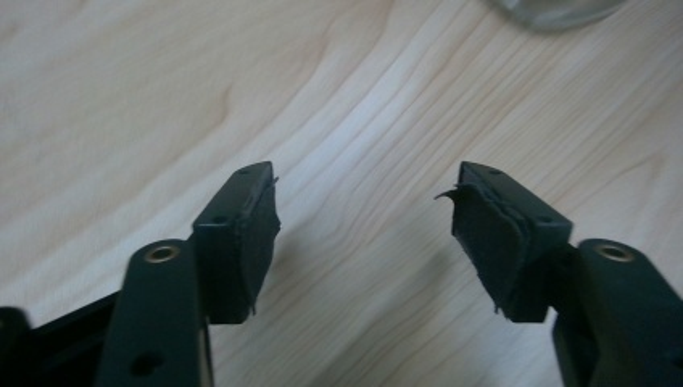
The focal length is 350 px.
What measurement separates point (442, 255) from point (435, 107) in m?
0.061

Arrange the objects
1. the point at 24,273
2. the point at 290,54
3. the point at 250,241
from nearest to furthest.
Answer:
the point at 250,241 → the point at 24,273 → the point at 290,54

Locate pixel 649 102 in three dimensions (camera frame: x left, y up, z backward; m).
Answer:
(-0.127, 0.038, -0.143)

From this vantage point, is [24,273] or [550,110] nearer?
[24,273]

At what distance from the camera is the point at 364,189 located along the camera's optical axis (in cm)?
12.3

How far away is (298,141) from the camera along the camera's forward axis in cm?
13.2

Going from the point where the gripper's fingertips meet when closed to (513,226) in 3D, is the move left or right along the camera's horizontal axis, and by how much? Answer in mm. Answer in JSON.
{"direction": "right", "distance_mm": 26}

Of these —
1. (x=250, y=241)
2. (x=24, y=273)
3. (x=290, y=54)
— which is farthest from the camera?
(x=290, y=54)

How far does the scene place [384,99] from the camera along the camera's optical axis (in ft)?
0.465

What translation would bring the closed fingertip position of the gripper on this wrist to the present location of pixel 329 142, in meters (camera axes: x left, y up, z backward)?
(0.014, 0.021, -0.020)

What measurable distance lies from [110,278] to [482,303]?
11.5 centimetres

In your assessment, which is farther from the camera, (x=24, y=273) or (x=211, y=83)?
(x=211, y=83)

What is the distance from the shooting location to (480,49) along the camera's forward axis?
0.155m

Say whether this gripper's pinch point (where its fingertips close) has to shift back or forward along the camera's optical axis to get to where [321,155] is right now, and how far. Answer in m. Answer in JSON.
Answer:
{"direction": "forward", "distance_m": 0.018}

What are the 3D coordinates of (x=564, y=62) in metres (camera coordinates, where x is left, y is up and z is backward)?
(-0.098, 0.058, -0.152)

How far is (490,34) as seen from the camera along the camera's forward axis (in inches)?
6.25

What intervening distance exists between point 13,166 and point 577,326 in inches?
6.91

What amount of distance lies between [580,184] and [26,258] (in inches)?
7.43

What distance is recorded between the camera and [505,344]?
0.102m

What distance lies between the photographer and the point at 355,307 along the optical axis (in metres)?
0.106

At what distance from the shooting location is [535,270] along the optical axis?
71mm

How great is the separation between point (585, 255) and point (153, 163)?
0.431ft

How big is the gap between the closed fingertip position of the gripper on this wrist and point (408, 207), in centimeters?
1.6

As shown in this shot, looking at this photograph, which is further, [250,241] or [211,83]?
[211,83]

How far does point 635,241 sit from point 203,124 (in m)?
0.158

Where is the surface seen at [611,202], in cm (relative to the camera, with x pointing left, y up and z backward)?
(-9.5, -0.3, -12.3)

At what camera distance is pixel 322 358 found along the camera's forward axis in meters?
0.099
